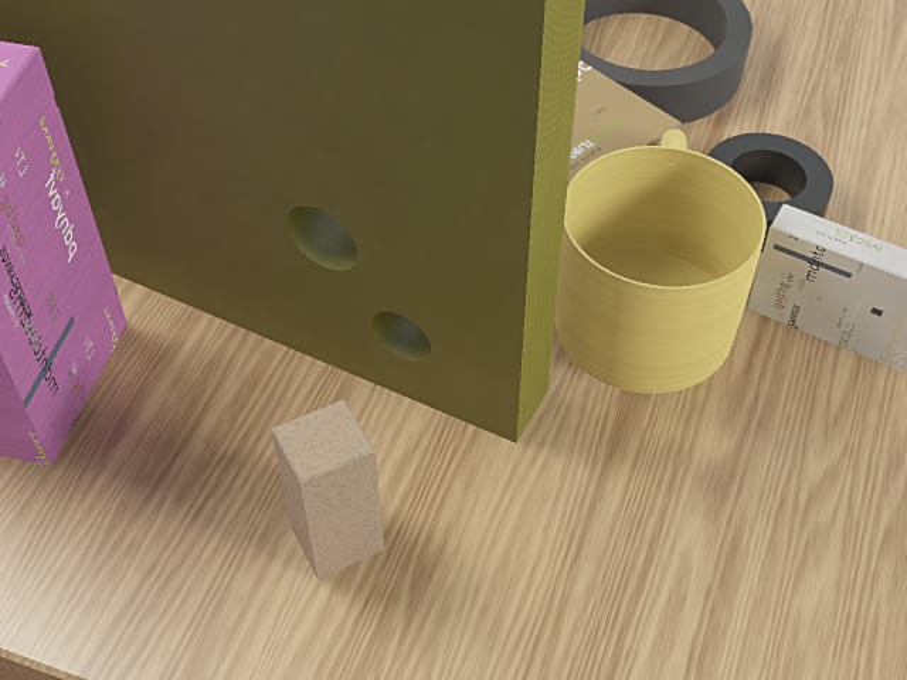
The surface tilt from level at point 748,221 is 90 deg.
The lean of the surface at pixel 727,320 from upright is 2 deg.
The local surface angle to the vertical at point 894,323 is 0 deg.
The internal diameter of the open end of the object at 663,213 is 7.1 cm.
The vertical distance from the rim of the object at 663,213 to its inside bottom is 5.5 cm.
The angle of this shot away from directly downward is 40 deg.
